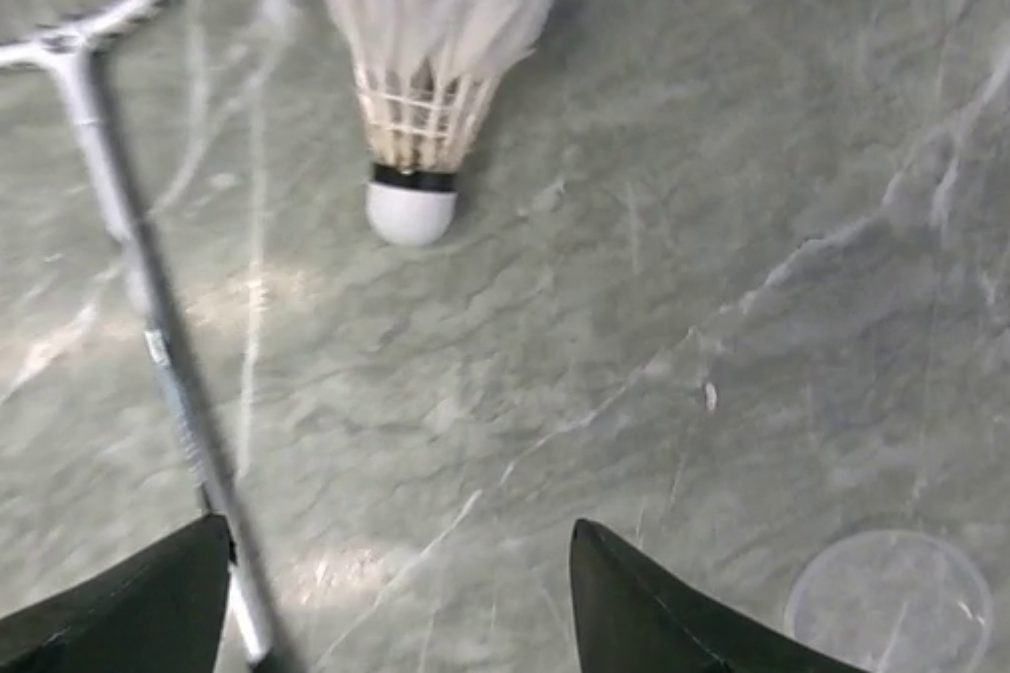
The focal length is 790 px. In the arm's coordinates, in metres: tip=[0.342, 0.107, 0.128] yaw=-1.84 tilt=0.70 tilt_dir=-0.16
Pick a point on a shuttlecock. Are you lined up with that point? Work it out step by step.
Shuttlecock: at (434, 34)
Going straight down, the gripper lands at: (445, 430)
Offset right in the image: about 0.001 m
Offset up in the image: about 0.110 m
Image right, in the arm's axes = (cos(yaw), sin(yaw)) = (cos(-1.84), sin(-1.84)) = (-0.266, -0.964)
Image up, in the arm's axes = (-sin(yaw), cos(yaw)) = (0.964, -0.266)
Move = offset right * image right + offset up * image up = 0.001 * (-0.266, -0.964) + 0.110 * (0.964, -0.266) = (0.106, -0.030) m
Target = tip + move = (0.342, 0.107) + (0.106, -0.030) = (0.448, 0.077) m
Distance to move = sqrt(0.106^2 + (-0.030)^2) = 0.110 m
Lined up (within 0.02 m)? 0.110 >= 0.02, so no
